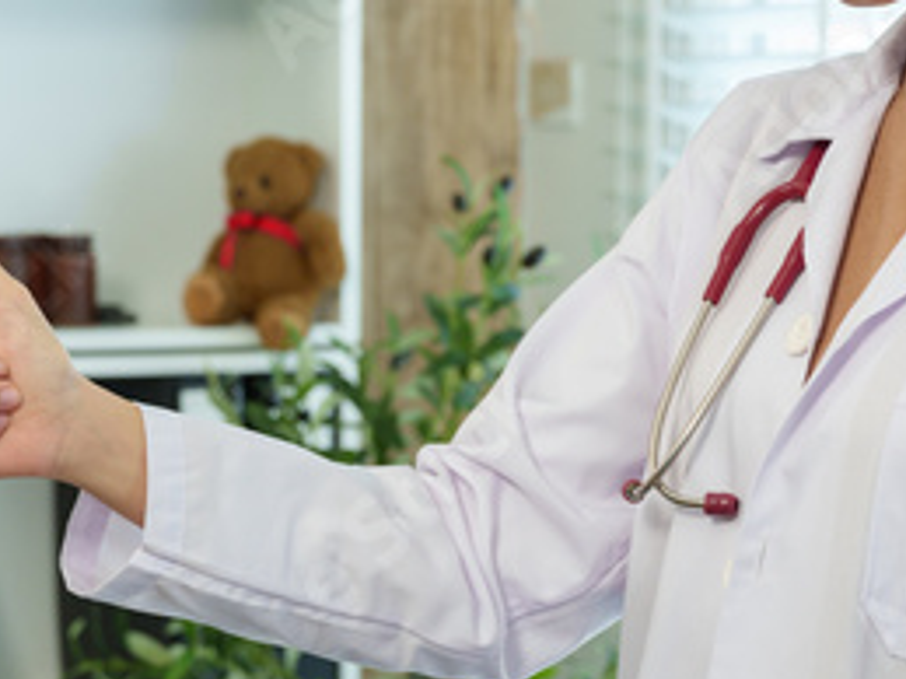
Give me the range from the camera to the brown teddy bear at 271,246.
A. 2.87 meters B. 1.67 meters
A.
